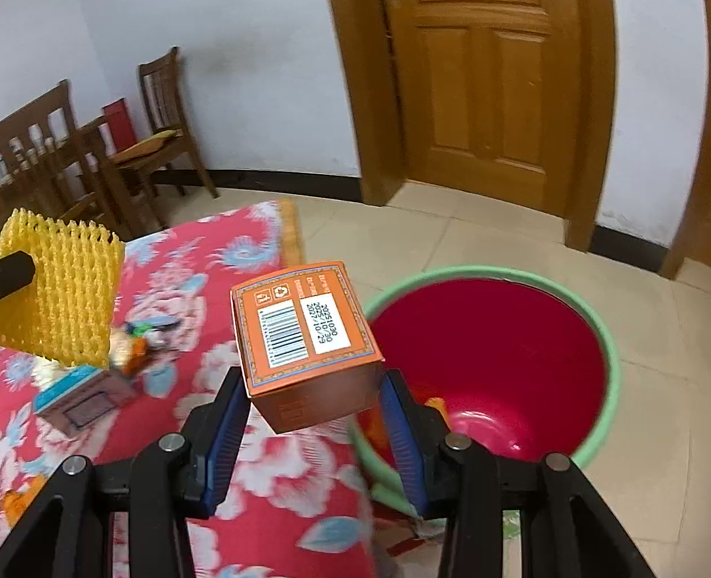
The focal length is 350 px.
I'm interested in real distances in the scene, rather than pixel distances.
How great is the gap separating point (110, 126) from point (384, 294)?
241.7 centimetres

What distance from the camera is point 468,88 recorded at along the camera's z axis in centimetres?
117.4

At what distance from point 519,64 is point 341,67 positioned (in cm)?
69.0

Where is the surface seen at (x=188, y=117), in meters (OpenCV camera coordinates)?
(-0.926, -0.989, 1.630)

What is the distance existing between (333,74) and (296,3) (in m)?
0.34

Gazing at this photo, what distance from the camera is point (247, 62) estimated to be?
1.26 metres

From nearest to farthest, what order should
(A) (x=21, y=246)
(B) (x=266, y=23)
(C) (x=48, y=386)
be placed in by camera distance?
(A) (x=21, y=246) → (C) (x=48, y=386) → (B) (x=266, y=23)

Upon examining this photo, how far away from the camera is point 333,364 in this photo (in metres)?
0.10

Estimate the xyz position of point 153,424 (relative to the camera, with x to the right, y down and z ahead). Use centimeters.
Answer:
(-15.7, 10.9, 22.3)

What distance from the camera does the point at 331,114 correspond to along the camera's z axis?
4.258 feet

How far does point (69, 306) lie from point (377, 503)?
24.8 centimetres

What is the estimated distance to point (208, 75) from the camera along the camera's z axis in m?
1.39

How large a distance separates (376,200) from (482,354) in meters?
1.18

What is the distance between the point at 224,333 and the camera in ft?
0.96

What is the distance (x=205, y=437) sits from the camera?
0.245 ft

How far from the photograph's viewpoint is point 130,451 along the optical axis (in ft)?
0.67

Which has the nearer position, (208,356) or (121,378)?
(121,378)

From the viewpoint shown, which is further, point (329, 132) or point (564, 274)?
point (329, 132)

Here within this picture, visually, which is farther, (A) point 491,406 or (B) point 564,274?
(B) point 564,274

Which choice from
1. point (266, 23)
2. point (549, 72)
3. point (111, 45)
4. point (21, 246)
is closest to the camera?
point (21, 246)

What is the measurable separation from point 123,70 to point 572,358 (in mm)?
2646

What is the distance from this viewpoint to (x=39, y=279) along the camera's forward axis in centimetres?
12.2

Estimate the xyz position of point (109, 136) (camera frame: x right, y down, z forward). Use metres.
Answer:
(-1.690, -1.086, 1.794)
